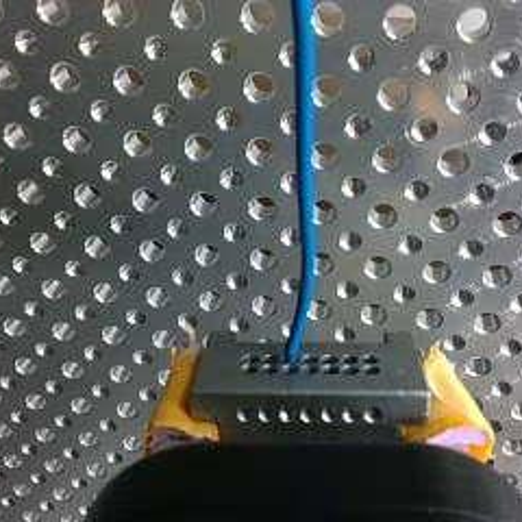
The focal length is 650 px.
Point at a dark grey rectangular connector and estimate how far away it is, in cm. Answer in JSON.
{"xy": [340, 396], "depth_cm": 11.5}
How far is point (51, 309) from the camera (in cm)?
25.3
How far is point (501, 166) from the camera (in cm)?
20.1
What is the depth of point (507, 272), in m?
0.224
